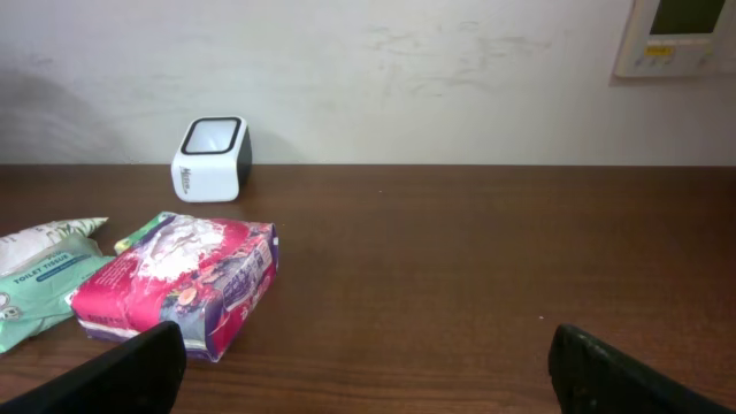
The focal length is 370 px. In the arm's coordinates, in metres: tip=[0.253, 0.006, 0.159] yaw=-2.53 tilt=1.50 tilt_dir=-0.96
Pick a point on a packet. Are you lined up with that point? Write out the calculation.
Packet: pixel (52, 274)
Spot straight below the gripper: below the picture
Offset right in the picture ≈ -0.279 m
Offset up in the picture ≈ 0.187 m
Picture right, in the arm's axes = (cos(yaw), sin(yaw)) = (cos(-2.53), sin(-2.53)) = (-0.819, -0.574)
Picture up, in the arm's axes = (-sin(yaw), cos(yaw)) = (0.574, -0.819)
Move = offset right × picture right + offset up × picture up = -0.279 × (-0.819, -0.574) + 0.187 × (0.574, -0.819) = (0.336, 0.007) m
New position = tip + move = (0.253, 0.006) + (0.336, 0.007) = (0.589, 0.013) m
Distance to move = √(0.336² + 0.007²) = 0.336 m
Lined up (within 0.02 m)? 0.336 ≥ 0.02, so no
